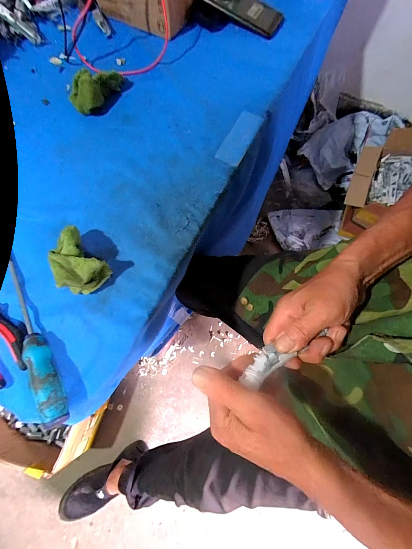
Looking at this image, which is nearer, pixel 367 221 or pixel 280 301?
pixel 280 301

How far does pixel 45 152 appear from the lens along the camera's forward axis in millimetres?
420

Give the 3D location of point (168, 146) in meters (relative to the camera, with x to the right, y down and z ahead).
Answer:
(-0.061, -0.211, 0.405)

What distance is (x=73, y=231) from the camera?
1.049 ft

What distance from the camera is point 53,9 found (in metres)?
0.525

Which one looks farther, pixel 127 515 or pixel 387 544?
pixel 127 515

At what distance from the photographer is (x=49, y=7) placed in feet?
1.713

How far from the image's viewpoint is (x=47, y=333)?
310 mm

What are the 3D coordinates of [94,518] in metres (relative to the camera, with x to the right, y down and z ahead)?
(-0.338, 0.743, 0.747)

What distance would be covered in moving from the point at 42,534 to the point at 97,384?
873 millimetres

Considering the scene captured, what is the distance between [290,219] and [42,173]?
2.862ft

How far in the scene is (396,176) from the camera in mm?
855

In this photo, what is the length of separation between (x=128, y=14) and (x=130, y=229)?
48.4 cm

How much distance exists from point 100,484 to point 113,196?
0.820m

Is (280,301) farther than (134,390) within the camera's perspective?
No

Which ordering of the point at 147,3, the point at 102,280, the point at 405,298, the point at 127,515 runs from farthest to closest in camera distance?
the point at 127,515 → the point at 147,3 → the point at 102,280 → the point at 405,298

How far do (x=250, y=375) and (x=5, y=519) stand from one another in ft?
3.463

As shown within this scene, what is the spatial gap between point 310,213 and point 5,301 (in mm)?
1023

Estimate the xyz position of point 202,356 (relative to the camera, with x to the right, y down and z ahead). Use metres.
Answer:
(-0.012, 0.299, 0.893)

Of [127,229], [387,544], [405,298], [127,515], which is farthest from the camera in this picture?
[127,515]

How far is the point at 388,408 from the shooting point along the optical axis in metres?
0.271

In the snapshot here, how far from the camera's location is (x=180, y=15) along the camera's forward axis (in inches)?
18.59

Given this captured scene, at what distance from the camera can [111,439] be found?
2.670 ft
